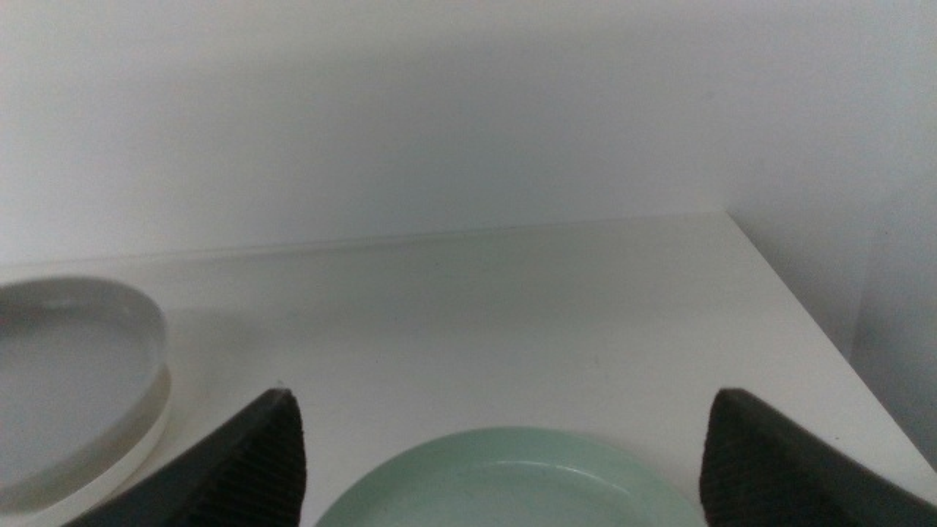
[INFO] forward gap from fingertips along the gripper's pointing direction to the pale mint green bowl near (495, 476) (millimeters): 191
